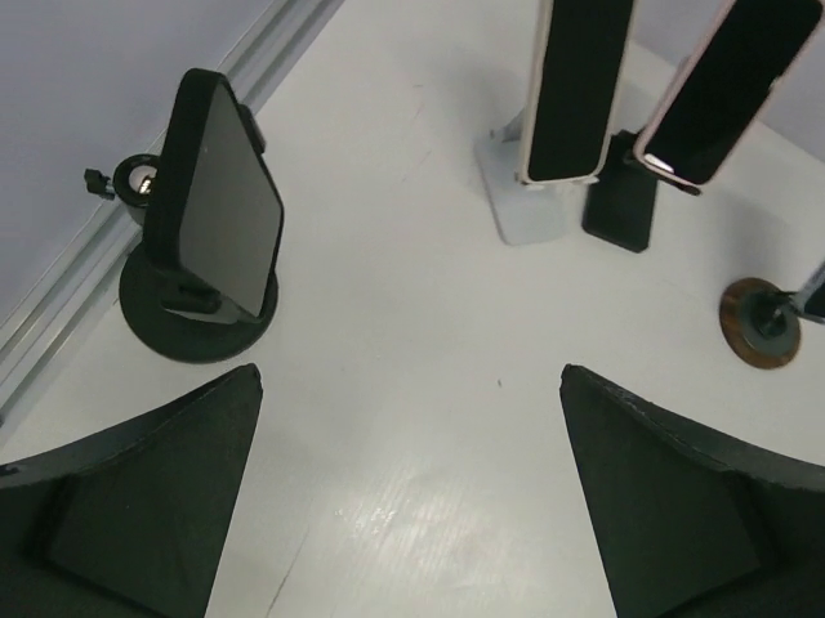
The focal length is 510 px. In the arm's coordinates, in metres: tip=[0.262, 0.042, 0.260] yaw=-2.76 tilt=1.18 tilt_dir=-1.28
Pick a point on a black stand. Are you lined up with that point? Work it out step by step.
Black stand: pixel (182, 340)
Where the gripper would land if lowered straight down: (337, 429)
Gap right in the picture ≈ -0.116 m
Gap up in the picture ≈ 0.060 m
Picture right, in the arm's axes = (cos(yaw), sin(yaw)) = (cos(-2.76), sin(-2.76)) = (-0.928, -0.372)
Picture up, in the arm's axes = (-sin(yaw), cos(yaw)) = (0.372, -0.928)
Move = gap right × picture right + gap up × picture up = -0.116 × (-0.928, -0.372) + 0.060 × (0.372, -0.928) = (0.130, -0.013) m
Goal = tip + move = (0.262, 0.042) + (0.130, -0.013) = (0.392, 0.029) m
Distance to move = √(0.130² + (-0.013)²) = 0.131 m
Lined up (within 0.02 m)? 0.131 ≥ 0.02, so no
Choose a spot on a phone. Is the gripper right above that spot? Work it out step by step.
Phone: pixel (726, 83)
Where the gripper would land if lowered straight down: (337, 429)
Gap right in the picture ≈ 0.276 m
Gap up in the picture ≈ 0.258 m
Picture right, in the arm's axes = (cos(yaw), sin(yaw)) = (cos(-2.76), sin(-2.76)) = (-0.928, -0.372)
Picture up, in the arm's axes = (-sin(yaw), cos(yaw)) = (0.372, -0.928)
Move = gap right × picture right + gap up × picture up = 0.276 × (-0.928, -0.372) + 0.258 × (0.372, -0.928) = (-0.160, -0.342) m
Goal = tip + move = (0.262, 0.042) + (-0.160, -0.342) = (0.102, -0.300) m
Distance to move = √((-0.160)² + (-0.342)²) = 0.378 m
Lined up (within 0.02 m)? 0.378 ≥ 0.02, so no
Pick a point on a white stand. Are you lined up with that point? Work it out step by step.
White stand: pixel (529, 213)
Where the gripper would land if lowered straight down: (337, 429)
Gap right in the picture ≈ 0.165 m
Gap up in the picture ≈ 0.197 m
Picture right, in the arm's axes = (cos(yaw), sin(yaw)) = (cos(-2.76), sin(-2.76)) = (-0.928, -0.372)
Picture up, in the arm's axes = (-sin(yaw), cos(yaw)) = (0.372, -0.928)
Move = gap right × picture right + gap up × picture up = 0.165 × (-0.928, -0.372) + 0.197 × (0.372, -0.928) = (-0.080, -0.244) m
Goal = tip + move = (0.262, 0.042) + (-0.080, -0.244) = (0.182, -0.202) m
Distance to move = √((-0.080)² + (-0.244)²) = 0.257 m
Lined up (within 0.02 m)? 0.257 ≥ 0.02, so no
